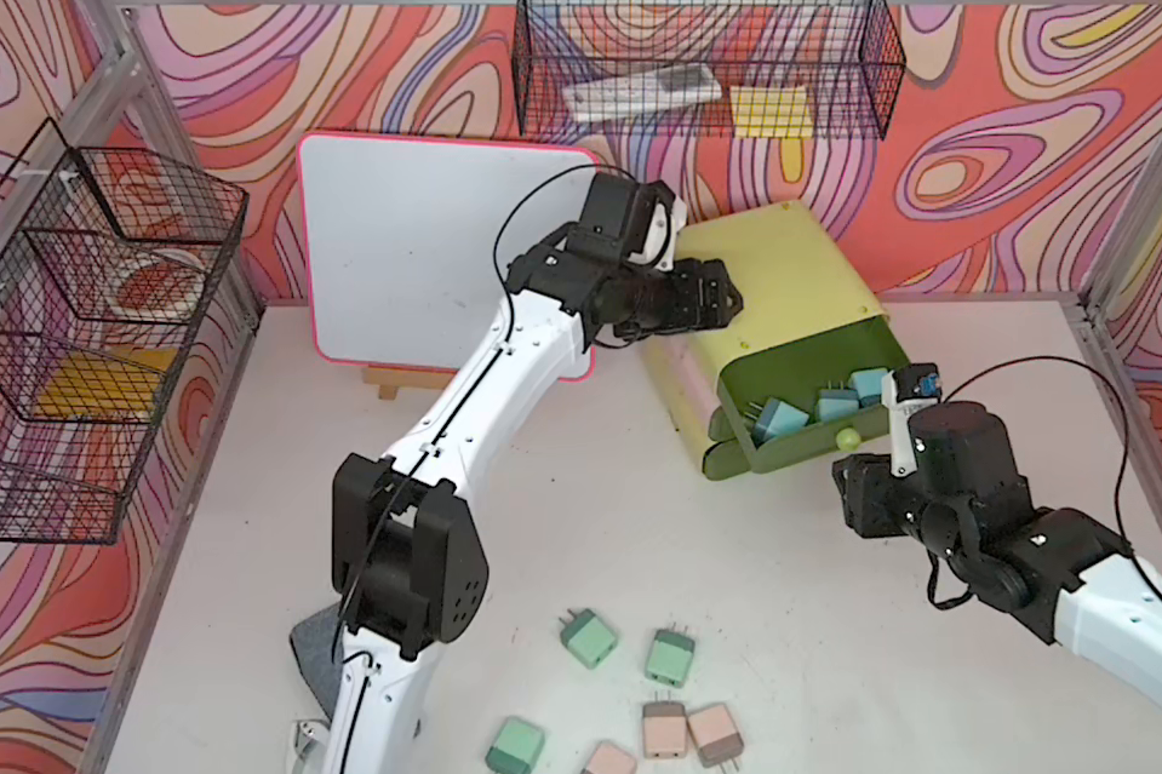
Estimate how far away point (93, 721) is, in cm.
91.6
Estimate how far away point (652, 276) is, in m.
0.809
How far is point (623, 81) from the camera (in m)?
0.902
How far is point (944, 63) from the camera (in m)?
1.005
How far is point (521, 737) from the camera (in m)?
0.843
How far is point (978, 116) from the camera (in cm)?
105.7
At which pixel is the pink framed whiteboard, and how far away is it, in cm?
(408, 246), 104.1 cm
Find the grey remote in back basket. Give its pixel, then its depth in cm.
(642, 91), 90.5 cm
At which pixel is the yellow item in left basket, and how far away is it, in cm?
(80, 383), 72.7 cm
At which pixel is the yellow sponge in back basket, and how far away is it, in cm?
(785, 109), 92.8 cm
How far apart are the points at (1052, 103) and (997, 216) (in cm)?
16.7
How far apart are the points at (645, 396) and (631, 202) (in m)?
0.425
